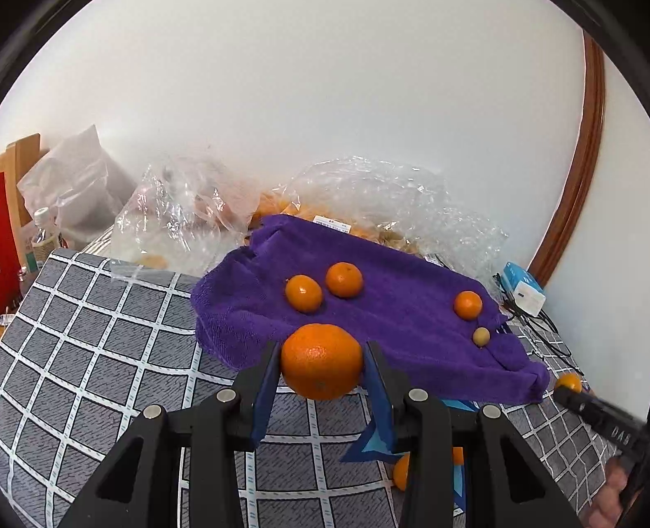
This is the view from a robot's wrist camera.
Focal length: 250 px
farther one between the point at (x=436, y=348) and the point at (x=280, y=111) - the point at (x=280, y=111)
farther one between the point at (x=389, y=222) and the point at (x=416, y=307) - the point at (x=389, y=222)
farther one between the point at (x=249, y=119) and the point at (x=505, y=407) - the point at (x=249, y=119)
